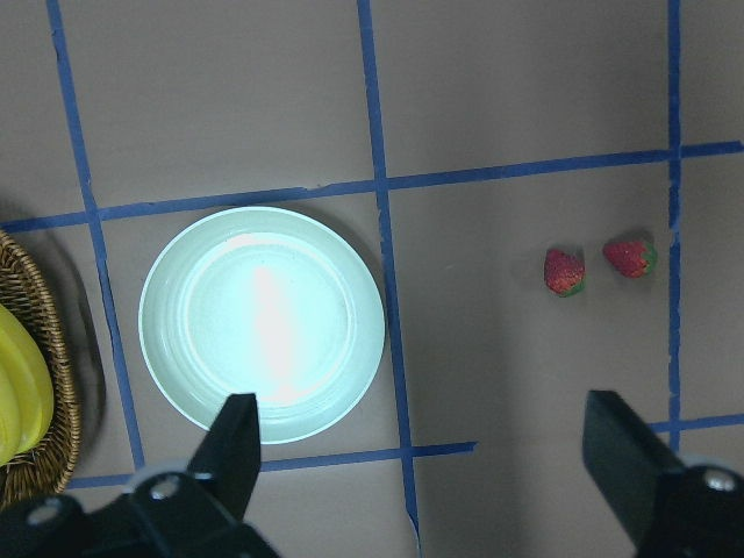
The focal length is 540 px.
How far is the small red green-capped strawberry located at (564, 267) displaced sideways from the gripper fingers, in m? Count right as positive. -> 0.128
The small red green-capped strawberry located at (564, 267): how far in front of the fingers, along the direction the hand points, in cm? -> 28.0
